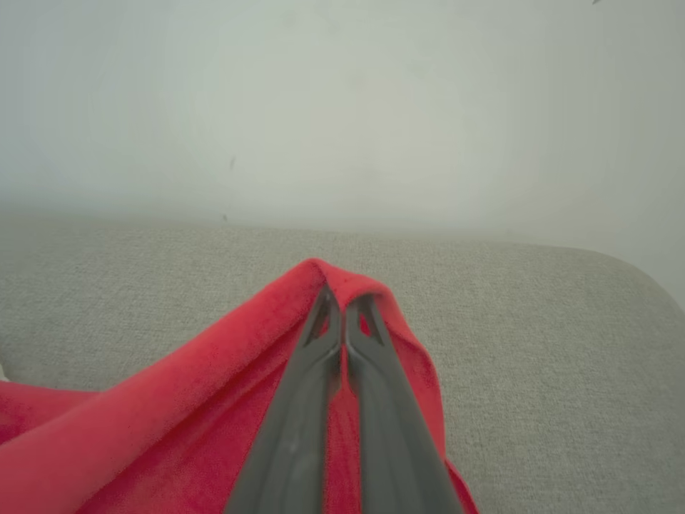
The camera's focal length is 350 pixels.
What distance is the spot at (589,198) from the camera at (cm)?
46.6
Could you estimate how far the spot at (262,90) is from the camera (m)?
0.421
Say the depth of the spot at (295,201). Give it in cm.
50.4
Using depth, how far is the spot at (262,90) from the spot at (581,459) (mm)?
453
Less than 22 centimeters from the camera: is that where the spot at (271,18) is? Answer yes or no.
No.
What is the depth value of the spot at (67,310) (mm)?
277
